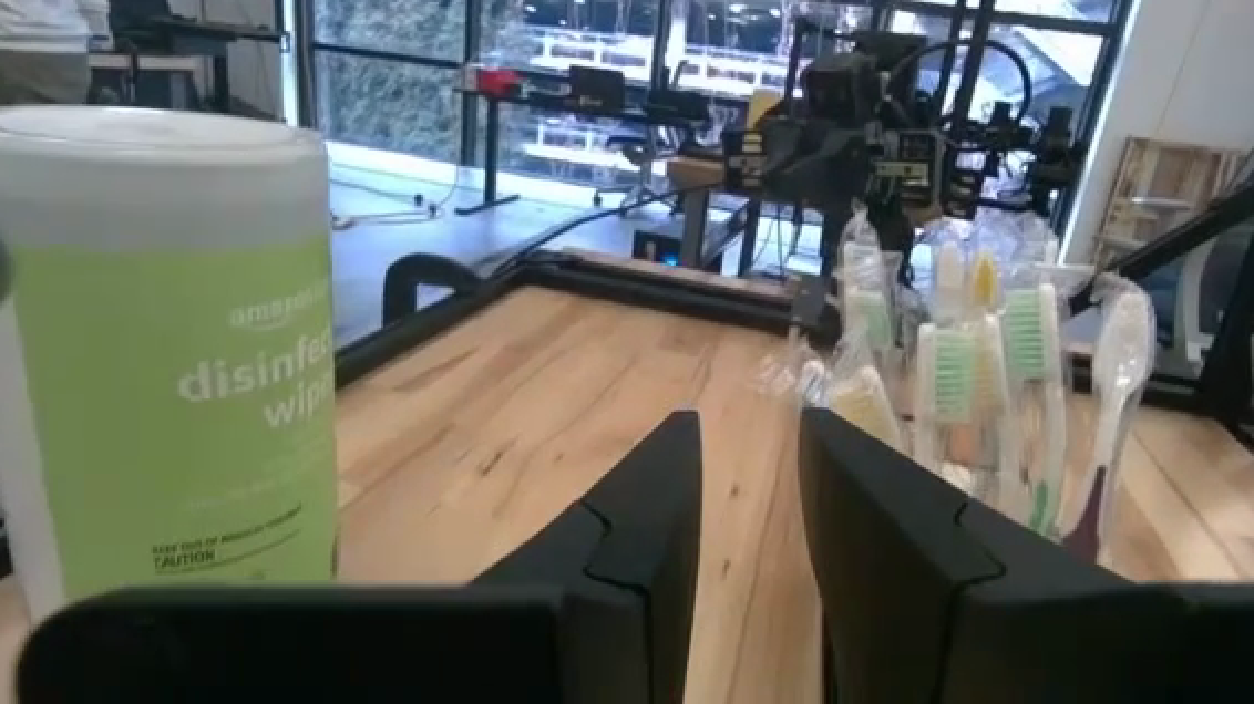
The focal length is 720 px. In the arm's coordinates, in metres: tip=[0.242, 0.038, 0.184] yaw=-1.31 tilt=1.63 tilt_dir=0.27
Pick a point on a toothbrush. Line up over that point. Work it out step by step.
Toothbrush: at (1029, 315)
Spot straight below the gripper: below the picture
Error right in the picture ≈ 0.098 m
Error up in the picture ≈ 0.120 m
Picture right, in the arm's axes = (cos(yaw), sin(yaw)) = (cos(-1.31), sin(-1.31)) = (0.258, -0.966)
Picture up, in the arm's axes = (-sin(yaw), cos(yaw)) = (0.966, 0.258)
Move = error right · picture right + error up · picture up = 0.098 · (0.258, -0.966) + 0.120 · (0.966, 0.258) = (0.141, -0.064) m
New position = tip + move = (0.242, 0.038) + (0.141, -0.064) = (0.383, -0.026) m
Length of the move = √(0.141² + (-0.064)²) = 0.155 m
Lined up already (within 0.02 m)? 0.155 ≥ 0.02, so no
